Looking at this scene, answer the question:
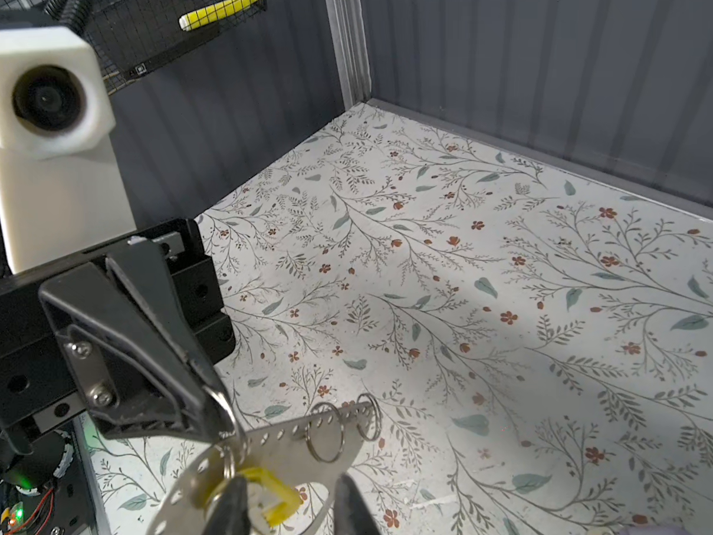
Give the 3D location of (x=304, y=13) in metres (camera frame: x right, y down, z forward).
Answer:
(-0.102, -0.439, 0.736)

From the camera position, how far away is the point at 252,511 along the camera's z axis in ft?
0.351

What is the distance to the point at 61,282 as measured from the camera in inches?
4.90

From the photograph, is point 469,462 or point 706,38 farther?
point 706,38

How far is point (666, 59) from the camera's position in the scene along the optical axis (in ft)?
1.643

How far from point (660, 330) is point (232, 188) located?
0.693m

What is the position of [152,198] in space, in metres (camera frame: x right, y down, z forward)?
(-0.385, -0.121, 0.694)

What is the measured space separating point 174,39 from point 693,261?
63.5 cm

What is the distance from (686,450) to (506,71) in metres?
0.493

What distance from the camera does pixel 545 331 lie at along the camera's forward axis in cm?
45.8

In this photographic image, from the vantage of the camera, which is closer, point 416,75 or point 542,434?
point 542,434

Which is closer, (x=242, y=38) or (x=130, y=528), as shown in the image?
(x=130, y=528)

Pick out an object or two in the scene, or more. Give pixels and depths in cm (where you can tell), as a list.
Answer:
- key ring (308, 437)
- floral mat (541, 294): 48.8 cm
- yellow key (271, 502)

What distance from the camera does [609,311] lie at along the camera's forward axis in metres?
0.463

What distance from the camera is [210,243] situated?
644 millimetres

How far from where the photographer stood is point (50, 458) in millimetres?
403

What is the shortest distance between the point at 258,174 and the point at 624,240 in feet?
1.867

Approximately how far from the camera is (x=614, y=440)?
38.3 cm
